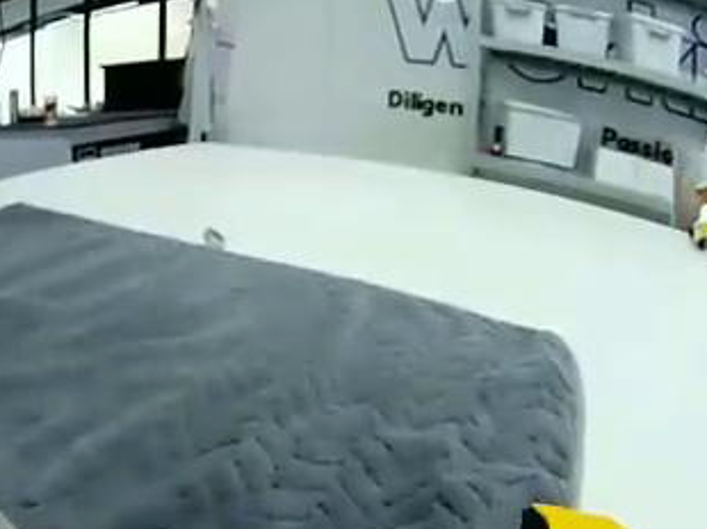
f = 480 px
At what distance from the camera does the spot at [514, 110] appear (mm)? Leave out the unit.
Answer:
2213
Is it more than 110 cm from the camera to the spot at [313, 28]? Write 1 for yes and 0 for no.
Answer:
1
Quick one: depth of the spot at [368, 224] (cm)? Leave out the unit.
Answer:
62.5
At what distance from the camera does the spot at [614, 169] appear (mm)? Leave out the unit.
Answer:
2095
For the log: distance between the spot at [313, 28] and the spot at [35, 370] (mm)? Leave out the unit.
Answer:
2908
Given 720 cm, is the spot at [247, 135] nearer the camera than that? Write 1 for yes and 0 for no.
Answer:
1
